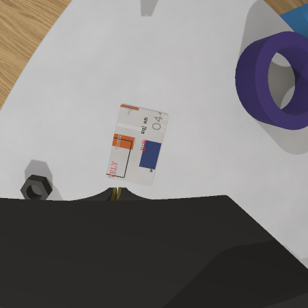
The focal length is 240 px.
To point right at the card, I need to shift 1.4 centimetres right and 1.4 centimetres up.
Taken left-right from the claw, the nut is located 9.6 centimetres left.
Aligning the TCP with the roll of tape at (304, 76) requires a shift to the right.
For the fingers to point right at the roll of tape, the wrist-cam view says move up.
